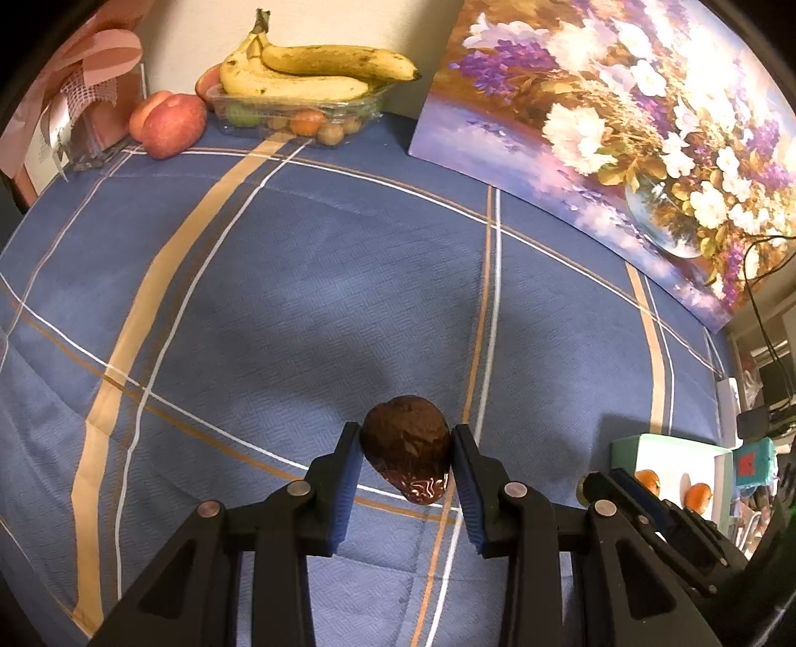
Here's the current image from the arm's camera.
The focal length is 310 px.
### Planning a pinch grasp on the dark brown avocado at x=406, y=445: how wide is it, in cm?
Around 4.1 cm, I'd say.

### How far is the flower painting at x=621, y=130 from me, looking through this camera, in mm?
That's 181 mm.

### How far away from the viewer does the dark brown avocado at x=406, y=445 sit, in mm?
Close to 107 mm.

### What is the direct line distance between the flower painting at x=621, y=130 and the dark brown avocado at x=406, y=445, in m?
0.337 m

